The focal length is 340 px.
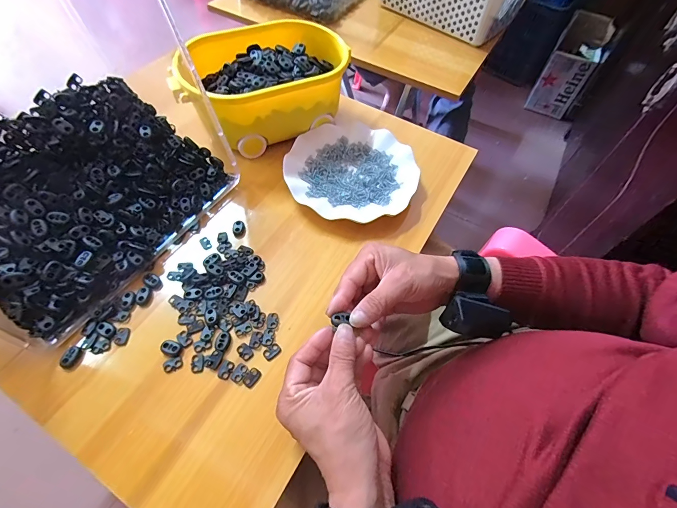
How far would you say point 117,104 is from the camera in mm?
418

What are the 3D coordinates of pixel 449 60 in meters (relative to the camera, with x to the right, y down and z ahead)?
(0.227, -0.395, 0.702)

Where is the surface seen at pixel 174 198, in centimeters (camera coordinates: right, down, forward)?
(-20.7, -7.1, 43.4)

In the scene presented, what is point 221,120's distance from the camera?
0.450m

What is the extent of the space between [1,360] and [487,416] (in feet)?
1.504

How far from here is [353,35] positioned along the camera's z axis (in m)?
0.726

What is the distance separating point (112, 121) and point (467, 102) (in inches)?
36.63

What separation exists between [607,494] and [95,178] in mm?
528

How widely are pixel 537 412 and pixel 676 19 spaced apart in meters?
1.123

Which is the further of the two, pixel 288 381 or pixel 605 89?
pixel 605 89

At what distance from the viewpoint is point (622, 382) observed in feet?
0.776

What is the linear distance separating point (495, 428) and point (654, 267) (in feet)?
0.871

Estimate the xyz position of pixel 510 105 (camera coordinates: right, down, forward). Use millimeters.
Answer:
(745, -641, 1484)

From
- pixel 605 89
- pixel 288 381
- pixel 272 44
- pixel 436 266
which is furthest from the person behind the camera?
pixel 605 89

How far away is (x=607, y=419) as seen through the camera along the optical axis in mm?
222

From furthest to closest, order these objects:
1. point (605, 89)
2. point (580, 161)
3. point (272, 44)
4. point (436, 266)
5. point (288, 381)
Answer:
point (605, 89), point (580, 161), point (272, 44), point (436, 266), point (288, 381)

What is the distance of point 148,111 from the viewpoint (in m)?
0.432

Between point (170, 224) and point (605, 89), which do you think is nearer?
point (170, 224)

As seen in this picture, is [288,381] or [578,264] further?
[578,264]

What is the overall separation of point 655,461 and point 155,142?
1.768 ft

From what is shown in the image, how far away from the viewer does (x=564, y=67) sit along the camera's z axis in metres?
1.338

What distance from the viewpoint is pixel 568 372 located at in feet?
0.871

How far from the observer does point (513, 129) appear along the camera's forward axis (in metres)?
1.490
